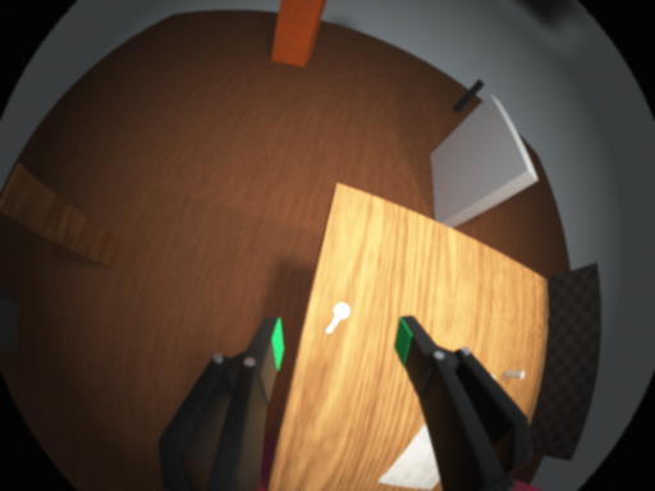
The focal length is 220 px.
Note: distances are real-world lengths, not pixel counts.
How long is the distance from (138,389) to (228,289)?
788 mm

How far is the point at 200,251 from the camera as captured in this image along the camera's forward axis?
3.102 feet

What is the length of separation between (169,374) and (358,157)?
167.7 cm

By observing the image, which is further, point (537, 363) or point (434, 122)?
point (434, 122)

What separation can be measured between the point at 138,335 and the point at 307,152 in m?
1.421

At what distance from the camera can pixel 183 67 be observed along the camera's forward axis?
1.283 m

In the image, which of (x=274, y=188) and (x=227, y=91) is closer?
(x=274, y=188)

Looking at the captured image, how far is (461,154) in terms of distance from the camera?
119.8cm

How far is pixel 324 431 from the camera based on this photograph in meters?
0.280

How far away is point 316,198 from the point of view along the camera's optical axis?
1.190 metres

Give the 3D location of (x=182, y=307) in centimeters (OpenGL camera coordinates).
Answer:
(-68.9, -29.5, -84.5)

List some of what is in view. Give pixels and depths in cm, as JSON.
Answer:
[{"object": "cylinder", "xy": [514, 374], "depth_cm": 37.5}, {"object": "key", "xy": [338, 315], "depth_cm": 34.7}]

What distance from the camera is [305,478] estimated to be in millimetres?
235

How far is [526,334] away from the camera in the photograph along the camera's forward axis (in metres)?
0.473

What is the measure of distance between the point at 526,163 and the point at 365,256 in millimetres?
1005

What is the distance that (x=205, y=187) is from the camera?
3.415 feet

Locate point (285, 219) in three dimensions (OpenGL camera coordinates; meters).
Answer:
(-0.216, 0.136, -1.109)

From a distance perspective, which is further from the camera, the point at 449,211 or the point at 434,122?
the point at 434,122
